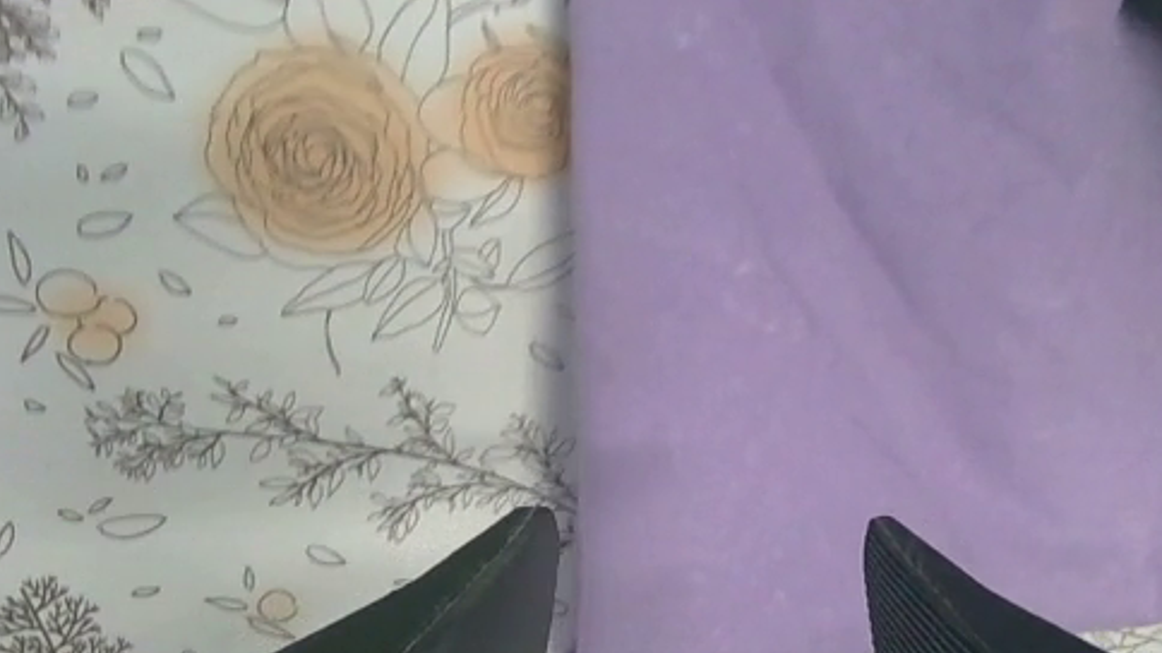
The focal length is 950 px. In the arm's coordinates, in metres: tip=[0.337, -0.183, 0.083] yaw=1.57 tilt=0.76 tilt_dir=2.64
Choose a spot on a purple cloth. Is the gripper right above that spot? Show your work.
Purple cloth: pixel (947, 255)
Spot straight below the gripper: (586, 442)
Offset right in the picture ≈ 0.089 m
Offset up in the picture ≈ 0.038 m
Picture right, in the arm's axes = (cos(yaw), sin(yaw)) = (cos(1.57), sin(1.57)) = (0.001, 1.000)
Picture up, in the arm's axes = (-sin(yaw), cos(yaw)) = (-1.000, 0.001)
Move = offset right × picture right + offset up × picture up = 0.089 × (0.001, 1.000) + 0.038 × (-1.000, 0.001) = (-0.038, 0.089) m
Target = tip + move = (0.337, -0.183) + (-0.038, 0.089) = (0.299, -0.094) m
Length of the move = √((-0.038)² + 0.089²) = 0.097 m
Lined up (within 0.02 m)? 0.097 ≥ 0.02, so no
